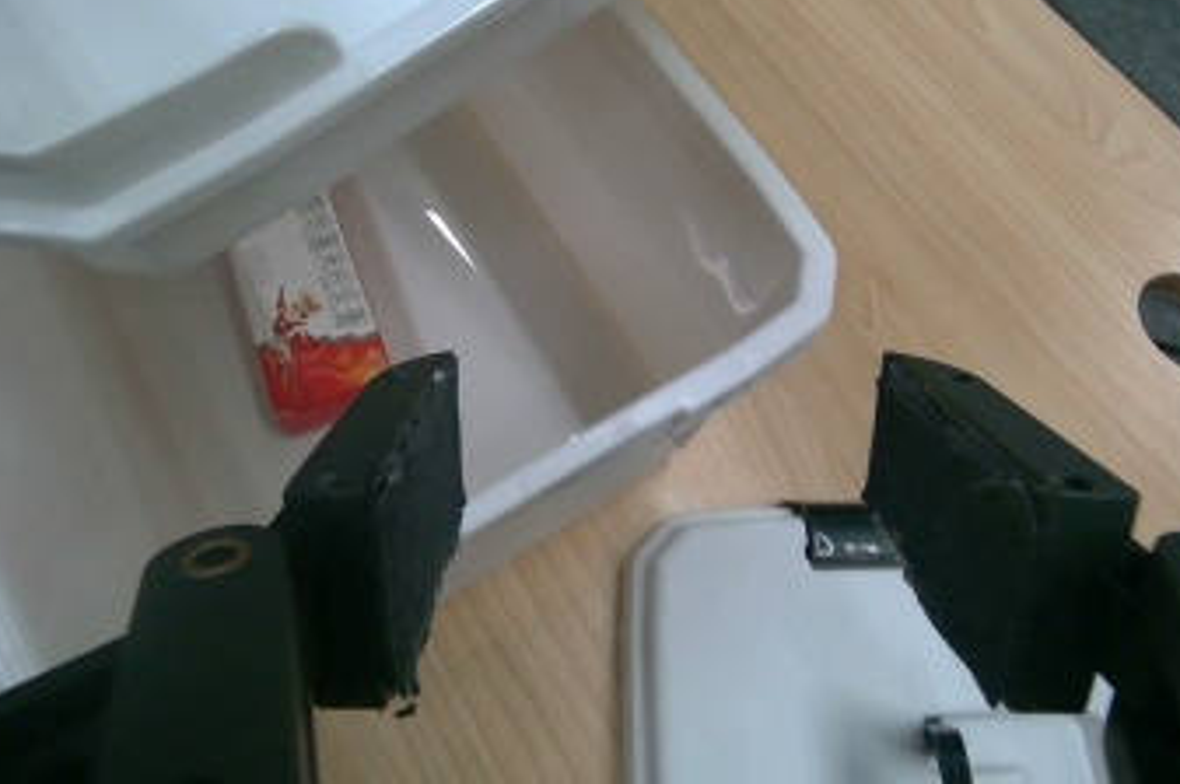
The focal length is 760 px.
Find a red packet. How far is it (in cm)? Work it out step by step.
Pixel: (320, 351)
Edge pixels: (253, 335), (362, 295)
Size in the image = √((362 − 253)² + (335 − 295)²) = 116 px
Physical size ≈ 3.8 cm
Distance = focal length × physical size / size in the image = 760 × 3.8 / 116 = 24.9 cm
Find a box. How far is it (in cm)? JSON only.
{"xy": [590, 243], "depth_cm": 30.4}
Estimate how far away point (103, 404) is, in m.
0.268
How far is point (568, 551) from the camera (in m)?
0.265
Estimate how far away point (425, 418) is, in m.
0.087
